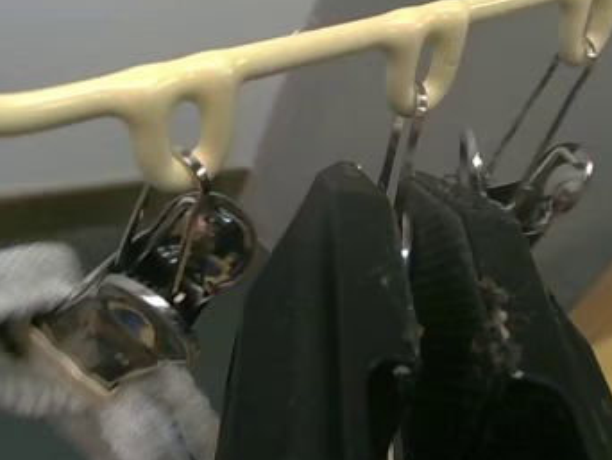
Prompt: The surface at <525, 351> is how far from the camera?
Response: 6.6 cm

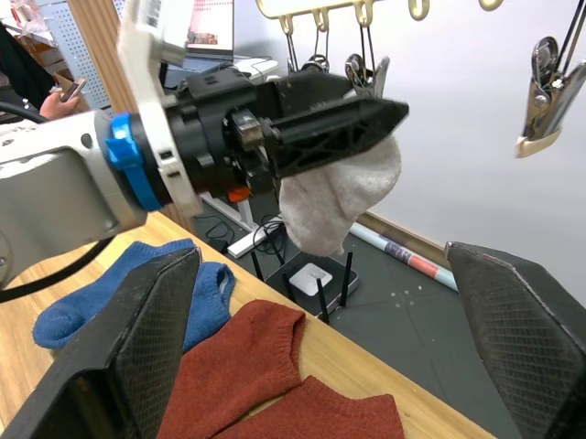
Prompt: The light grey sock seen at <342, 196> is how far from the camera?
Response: 20.9 cm

